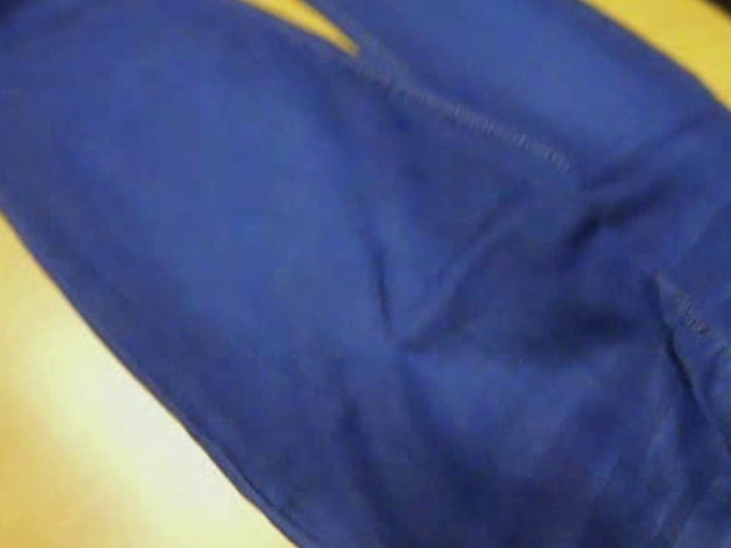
**Question:** From the camera's point of view, how much farther is the spot at pixel column 526, row 0 than the spot at pixel column 323, row 47?
A) 2.7 centimeters B) 13.1 centimeters C) 6.0 centimeters D) 1.2 centimeters
**Answer:** C)

**Question:** Work out whether the spot at pixel column 383, row 151 or the spot at pixel column 450, row 399 is the more distant one.
A) the spot at pixel column 383, row 151 B) the spot at pixel column 450, row 399
**Answer:** A)

**Question:** Find the difference in distance from the camera, the spot at pixel column 289, row 86 versus the spot at pixel column 84, row 409.
A) 1.4 centimeters B) 2.6 centimeters C) 9.5 centimeters D) 5.0 centimeters
**Answer:** C)

**Question:** Need depth of the spot at pixel column 43, row 522 from the camera.
A) 10.3 centimeters B) 18.1 centimeters
**Answer:** B)

